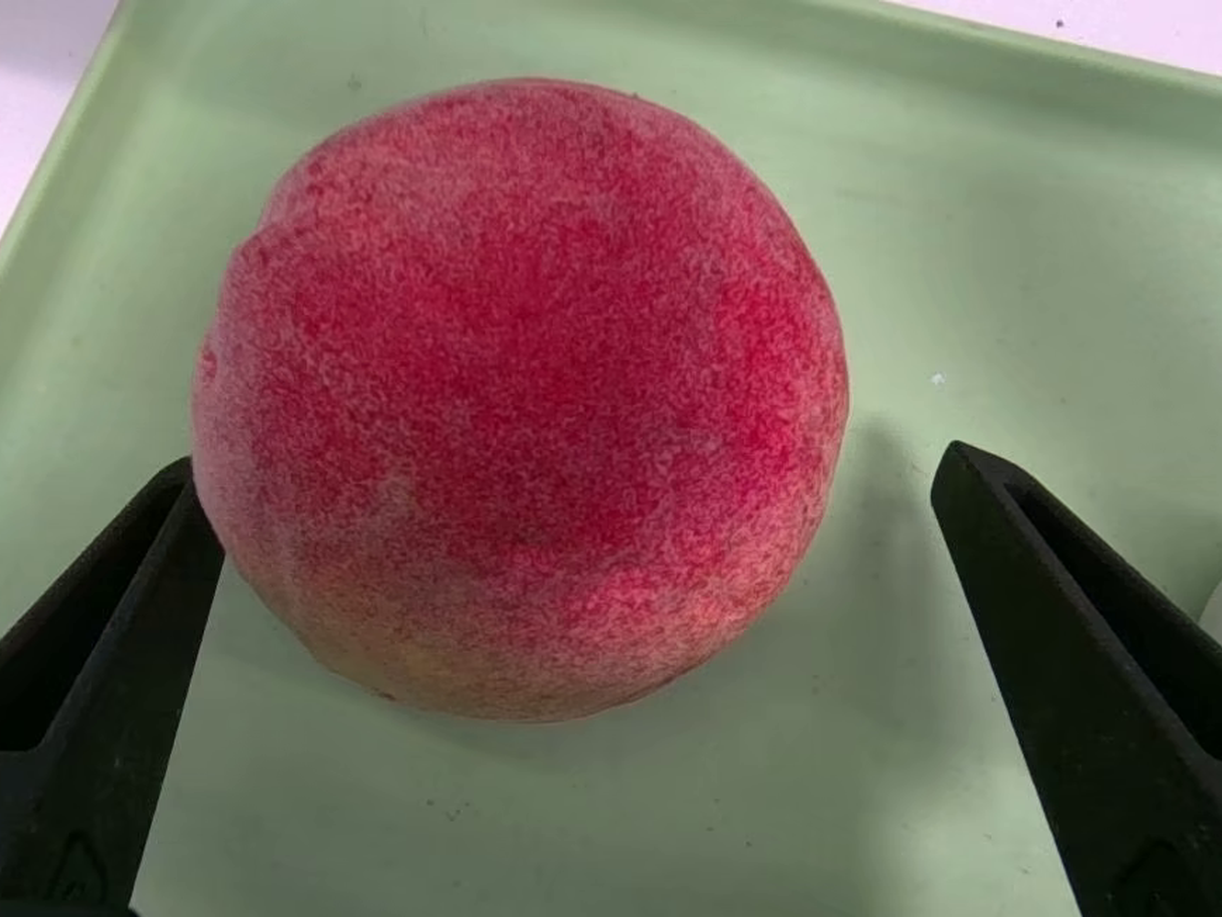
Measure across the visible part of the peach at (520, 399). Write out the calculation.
Actual size: about 6.1 cm
Endpoints: (216, 317), (828, 483)
Apparent size = sqrt((828 - 216)^2 + (483 - 317)^2) = 634 px
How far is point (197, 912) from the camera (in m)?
0.133
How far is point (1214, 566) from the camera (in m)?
0.135
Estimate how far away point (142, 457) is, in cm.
15.0
